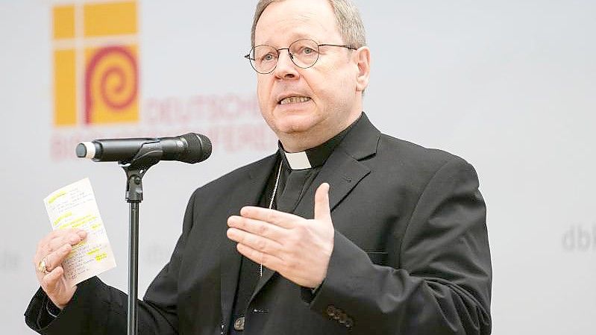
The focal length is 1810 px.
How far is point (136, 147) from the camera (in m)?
4.961
